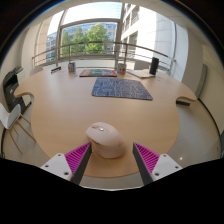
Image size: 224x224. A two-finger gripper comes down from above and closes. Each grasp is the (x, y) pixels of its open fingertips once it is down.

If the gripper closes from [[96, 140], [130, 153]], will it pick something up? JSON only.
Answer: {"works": false, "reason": "finger_hits_object"}

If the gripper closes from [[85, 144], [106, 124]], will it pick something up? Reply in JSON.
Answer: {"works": true}

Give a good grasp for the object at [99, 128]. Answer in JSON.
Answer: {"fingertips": [[99, 160], [123, 135]]}

